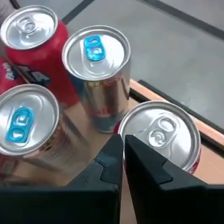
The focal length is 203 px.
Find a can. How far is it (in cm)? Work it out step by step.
Pixel: (97, 69)
Opposite edges: (76, 90), (130, 64)
Size in the image = sqrt((130 - 76)^2 + (90 - 64)^2) = 60 px
True size: about 4.8 cm
Depth = focal length * true size / size in the image = 203 * 4.8 / 60 = 16.2 cm
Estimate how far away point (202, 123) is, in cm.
30.3
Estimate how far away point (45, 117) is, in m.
0.138
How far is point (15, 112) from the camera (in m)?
0.140
